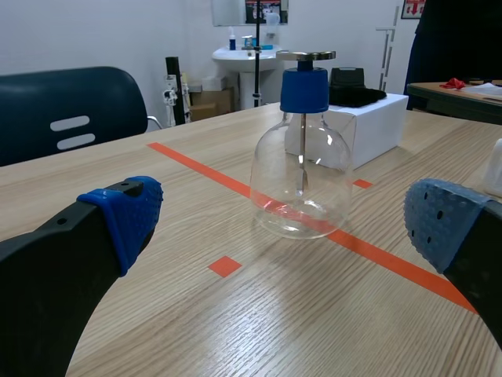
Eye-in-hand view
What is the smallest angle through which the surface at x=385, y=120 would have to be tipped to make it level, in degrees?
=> 90
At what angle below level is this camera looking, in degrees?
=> 28
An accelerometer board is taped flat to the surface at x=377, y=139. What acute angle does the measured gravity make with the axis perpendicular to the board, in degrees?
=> 90
